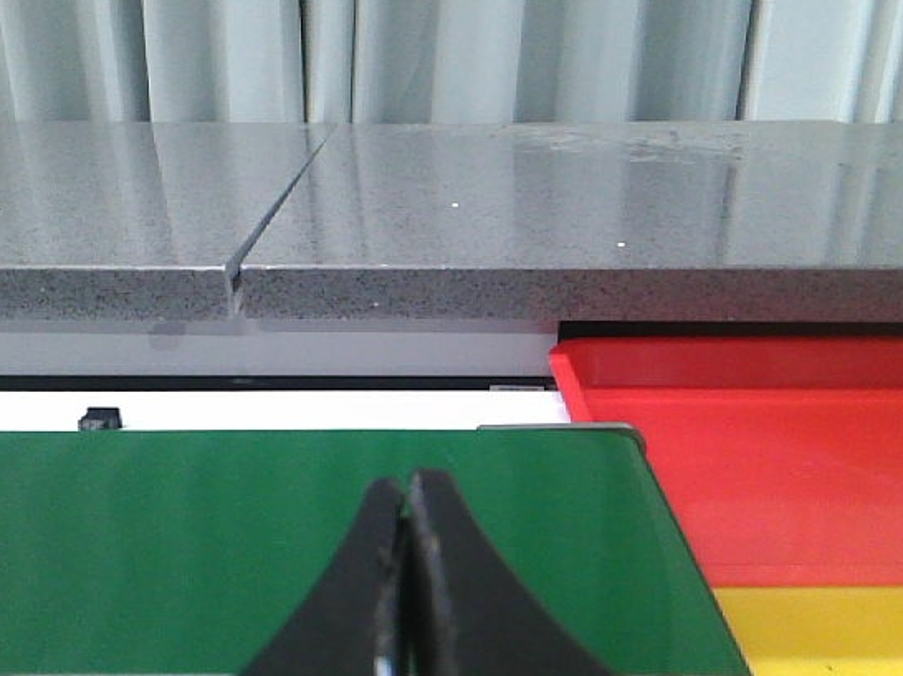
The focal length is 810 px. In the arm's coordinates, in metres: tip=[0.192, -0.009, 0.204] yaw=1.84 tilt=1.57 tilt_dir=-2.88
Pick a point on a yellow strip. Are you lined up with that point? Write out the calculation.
Yellow strip: at (844, 656)
Going straight down, the gripper lands: below the image
Gap right in the image ≈ 0.177 m
Gap up in the image ≈ 0.174 m
Image right, in the arm's axes = (cos(yaw), sin(yaw)) = (cos(1.84), sin(1.84)) = (-0.266, 0.964)
Image up, in the arm's axes = (-sin(yaw), cos(yaw)) = (-0.964, -0.266)
Move = gap right × image right + gap up × image up = 0.177 × (-0.266, 0.964) + 0.174 × (-0.964, -0.266) = (-0.215, 0.124) m
Target = tip + move = (0.192, -0.009) + (-0.215, 0.124) = (-0.023, 0.115) m
Length of the move = √((-0.215)² + 0.124²) = 0.248 m
Lined up (within 0.02 m)? 0.248 ≥ 0.02, so no
